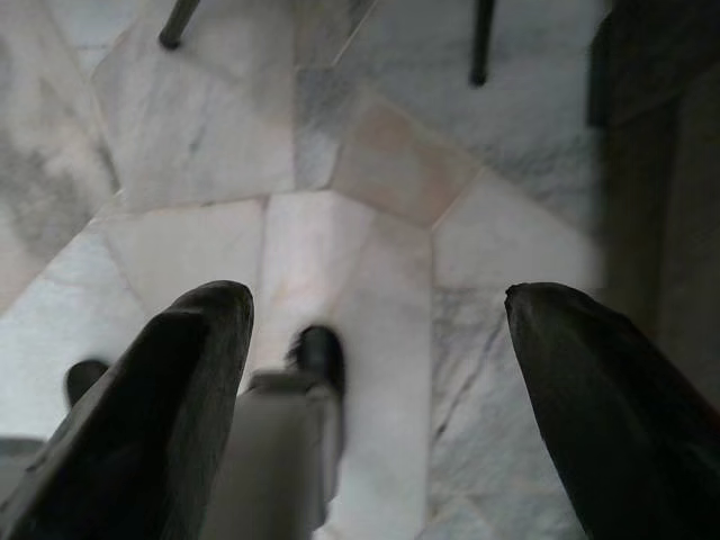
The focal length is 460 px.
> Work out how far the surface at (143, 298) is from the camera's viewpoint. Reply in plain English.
The surface at (143, 298) sits about 64.2 centimetres away.
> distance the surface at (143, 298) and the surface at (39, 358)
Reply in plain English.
Somewhere around 16.9 centimetres.
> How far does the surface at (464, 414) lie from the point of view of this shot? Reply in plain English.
It's 64.0 centimetres away.
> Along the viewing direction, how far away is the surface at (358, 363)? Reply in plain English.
Maybe 64.0 centimetres.
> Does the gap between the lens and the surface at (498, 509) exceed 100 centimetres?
No
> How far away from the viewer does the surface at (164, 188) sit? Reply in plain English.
It's roughly 64.3 centimetres from the lens.
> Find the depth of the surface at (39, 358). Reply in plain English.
64.1 centimetres.
